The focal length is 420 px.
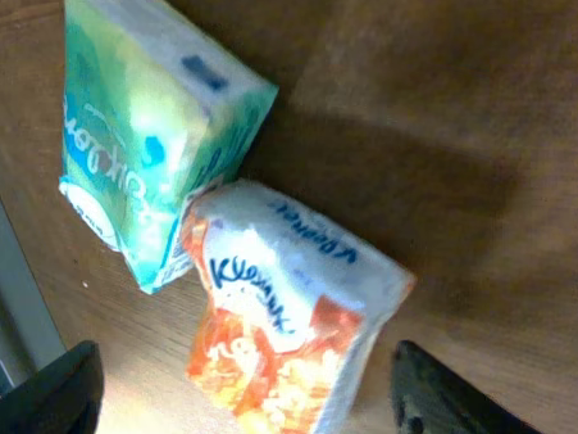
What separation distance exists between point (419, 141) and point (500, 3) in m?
0.027

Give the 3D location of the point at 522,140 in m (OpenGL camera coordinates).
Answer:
(0.041, 0.013, -0.078)

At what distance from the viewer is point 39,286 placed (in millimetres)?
286

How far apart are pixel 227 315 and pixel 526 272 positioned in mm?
68

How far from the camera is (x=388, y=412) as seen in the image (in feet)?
0.418

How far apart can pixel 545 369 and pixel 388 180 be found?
0.166 feet

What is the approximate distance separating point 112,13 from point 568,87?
3.73 inches

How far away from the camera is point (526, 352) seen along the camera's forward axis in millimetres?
94

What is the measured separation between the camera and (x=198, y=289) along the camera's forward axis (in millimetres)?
159

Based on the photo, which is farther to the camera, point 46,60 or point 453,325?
point 46,60

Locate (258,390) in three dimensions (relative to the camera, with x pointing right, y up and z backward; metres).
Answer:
(-0.009, -0.047, -0.113)

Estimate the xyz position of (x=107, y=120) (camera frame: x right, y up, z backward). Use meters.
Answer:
(-0.047, 0.025, -0.102)

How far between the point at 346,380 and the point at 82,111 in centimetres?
9.7

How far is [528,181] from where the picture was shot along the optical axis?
3.15 inches

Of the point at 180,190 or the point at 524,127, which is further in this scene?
the point at 180,190

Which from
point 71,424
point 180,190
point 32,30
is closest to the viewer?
point 71,424

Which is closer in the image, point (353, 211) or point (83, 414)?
point (83, 414)

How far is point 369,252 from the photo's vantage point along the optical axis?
0.093m

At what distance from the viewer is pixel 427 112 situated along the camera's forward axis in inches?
3.34

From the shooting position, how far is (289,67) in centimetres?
9.8

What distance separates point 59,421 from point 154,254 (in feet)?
0.169

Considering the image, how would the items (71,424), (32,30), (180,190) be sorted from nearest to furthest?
(71,424), (180,190), (32,30)

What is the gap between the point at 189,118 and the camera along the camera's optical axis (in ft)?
0.288
